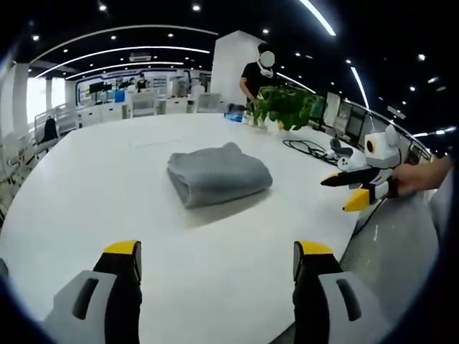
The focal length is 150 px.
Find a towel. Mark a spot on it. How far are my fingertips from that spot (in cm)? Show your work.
Where the fingertips would meet: at (220, 233), depth ≈ 12.4 cm
Towel: at (219, 173), depth ≈ 25.5 cm
Forward = object depth - fingertip depth = 25.5 - 12.4 = 13.1 cm
Right of the fingertips ≈ -0.5 cm
Down from the fingertips ≈ -5.2 cm
Total distance = sqrt(forward^2 + right^2 + down^2) = sqrt(13.1^2 + (-0.5)^2 + (-5.2)^2) = 14.1 cm
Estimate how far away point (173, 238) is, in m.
0.196
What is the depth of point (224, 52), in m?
2.862
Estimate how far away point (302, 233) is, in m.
0.227
